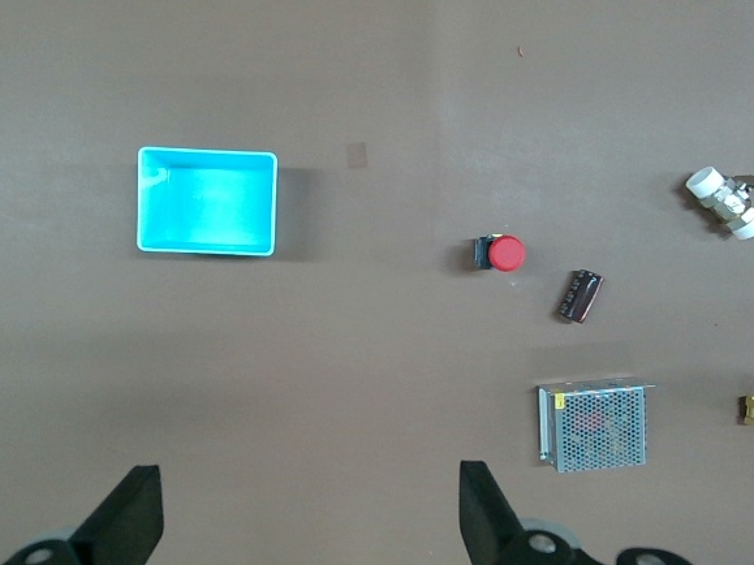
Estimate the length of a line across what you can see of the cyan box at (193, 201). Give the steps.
Actual span: about 15.3 cm
Edges: (137, 199), (275, 205)
Apparent span = sqrt((275 - 137)^2 + (205 - 199)^2) = 138 px
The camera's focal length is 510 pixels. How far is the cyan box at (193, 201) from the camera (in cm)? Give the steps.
Distance from the camera = focal length * actual span / apparent span = 510 * 15.3 / 138 = 56.5 cm
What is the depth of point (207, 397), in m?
0.616
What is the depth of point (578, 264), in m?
0.619
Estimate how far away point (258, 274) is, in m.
0.606
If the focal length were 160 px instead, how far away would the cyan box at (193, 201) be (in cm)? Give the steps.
Distance from the camera = focal length * actual span / apparent span = 160 * 15.3 / 138 = 17.7 cm
